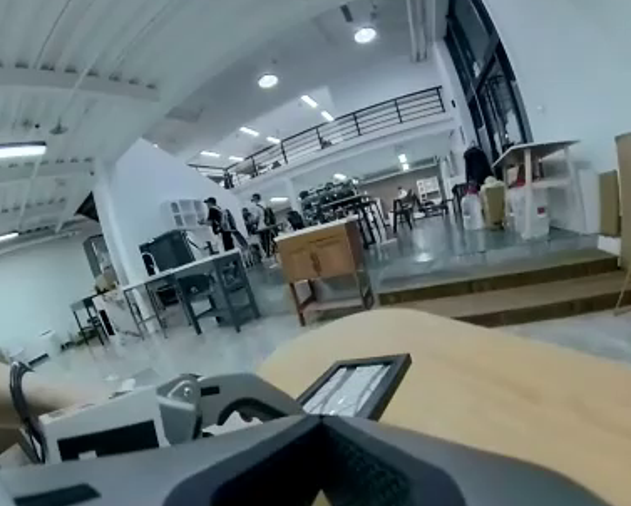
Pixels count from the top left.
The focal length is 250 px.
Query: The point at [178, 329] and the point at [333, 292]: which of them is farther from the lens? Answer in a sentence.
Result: Measured from the camera, the farther of the point at [178, 329] and the point at [333, 292] is the point at [178, 329].
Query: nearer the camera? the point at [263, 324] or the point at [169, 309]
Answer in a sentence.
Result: Measured from the camera, the closer of the point at [263, 324] and the point at [169, 309] is the point at [263, 324].
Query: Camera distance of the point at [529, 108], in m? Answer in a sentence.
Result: The camera is separated from the point at [529, 108] by 2.23 metres.
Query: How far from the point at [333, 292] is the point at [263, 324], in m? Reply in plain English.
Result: Straight-line distance, the point at [263, 324] to the point at [333, 292]: 0.80 metres.
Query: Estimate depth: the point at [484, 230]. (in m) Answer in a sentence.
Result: The picture puts the point at [484, 230] at a depth of 2.67 metres.
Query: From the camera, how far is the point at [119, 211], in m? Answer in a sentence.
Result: The z-distance from the camera to the point at [119, 211] is 3.25 metres.
